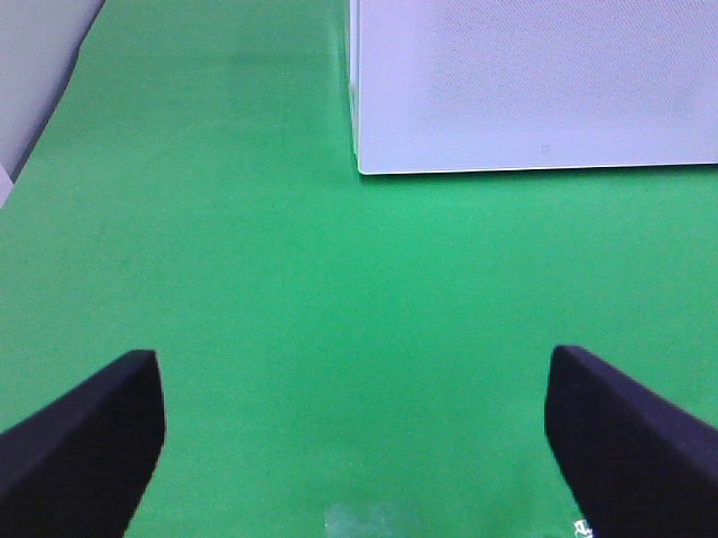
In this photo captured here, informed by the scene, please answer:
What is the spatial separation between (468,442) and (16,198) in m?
0.43

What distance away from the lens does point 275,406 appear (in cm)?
36.4

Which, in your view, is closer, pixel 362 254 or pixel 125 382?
pixel 125 382

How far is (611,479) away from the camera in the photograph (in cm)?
9.6

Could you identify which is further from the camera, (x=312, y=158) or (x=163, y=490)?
(x=312, y=158)

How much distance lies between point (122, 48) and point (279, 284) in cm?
40.1

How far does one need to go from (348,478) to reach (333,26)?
1.738ft

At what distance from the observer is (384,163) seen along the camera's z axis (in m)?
0.48

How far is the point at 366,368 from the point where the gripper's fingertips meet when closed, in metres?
0.27

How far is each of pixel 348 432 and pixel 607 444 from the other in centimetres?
27.3

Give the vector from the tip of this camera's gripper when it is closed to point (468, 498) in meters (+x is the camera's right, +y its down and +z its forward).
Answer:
(0.065, 0.116, 0.205)

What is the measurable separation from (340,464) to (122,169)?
339 millimetres

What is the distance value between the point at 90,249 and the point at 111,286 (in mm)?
46

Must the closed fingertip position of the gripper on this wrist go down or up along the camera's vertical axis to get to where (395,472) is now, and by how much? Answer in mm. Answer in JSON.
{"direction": "down", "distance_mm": 106}

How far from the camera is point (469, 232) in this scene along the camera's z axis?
0.46m

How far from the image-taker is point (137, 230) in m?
0.47

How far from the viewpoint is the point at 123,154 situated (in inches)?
20.82

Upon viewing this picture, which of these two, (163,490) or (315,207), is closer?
(163,490)

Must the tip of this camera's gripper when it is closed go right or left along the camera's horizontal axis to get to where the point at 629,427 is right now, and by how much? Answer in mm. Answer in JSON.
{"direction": "right", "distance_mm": 44}

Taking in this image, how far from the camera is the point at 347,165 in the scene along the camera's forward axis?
0.51m

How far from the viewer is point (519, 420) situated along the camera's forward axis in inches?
13.99

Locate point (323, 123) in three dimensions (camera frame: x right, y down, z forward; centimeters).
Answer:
(-3.3, -12.1, 55.4)

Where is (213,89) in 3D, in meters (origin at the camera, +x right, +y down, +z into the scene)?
(-0.153, -0.167, 0.595)

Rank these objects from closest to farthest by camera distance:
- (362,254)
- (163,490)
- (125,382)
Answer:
(125,382)
(163,490)
(362,254)

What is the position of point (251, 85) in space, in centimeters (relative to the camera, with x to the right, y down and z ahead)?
(-11.3, -17.1, 59.8)

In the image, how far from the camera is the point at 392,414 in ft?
1.18

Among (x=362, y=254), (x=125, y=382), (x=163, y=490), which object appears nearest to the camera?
(x=125, y=382)
